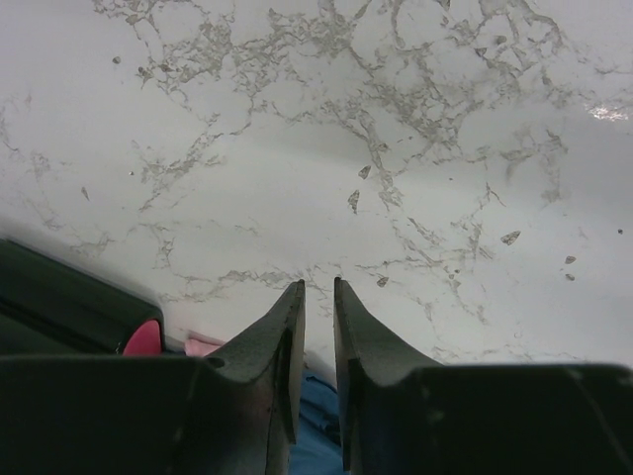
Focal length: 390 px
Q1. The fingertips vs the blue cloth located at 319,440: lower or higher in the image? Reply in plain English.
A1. The fingertips are higher in the image.

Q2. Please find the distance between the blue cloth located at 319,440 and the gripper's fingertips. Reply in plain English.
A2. Straight-line range from the fingertips to the blue cloth located at 319,440: 9.0 in.

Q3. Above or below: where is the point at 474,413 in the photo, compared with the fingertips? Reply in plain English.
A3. In the photo, the point at 474,413 is below the fingertips.

